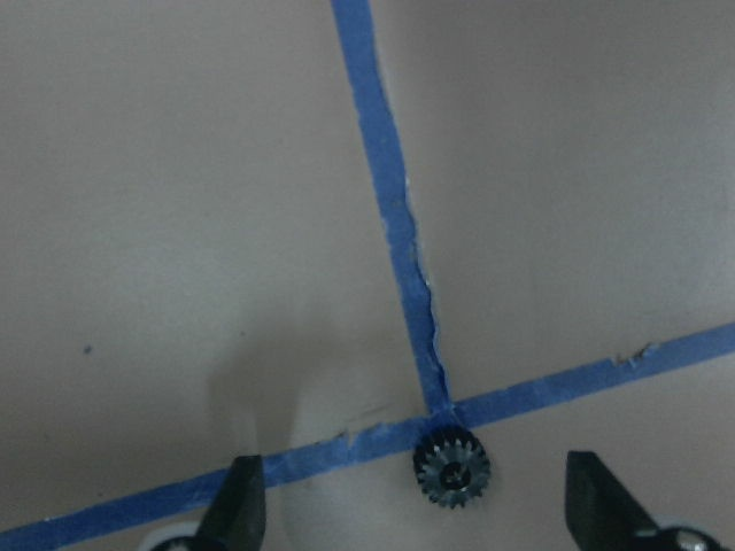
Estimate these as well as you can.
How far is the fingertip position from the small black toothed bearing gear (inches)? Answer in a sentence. The gap between the jaw tips and the small black toothed bearing gear is about 0.5 inches.
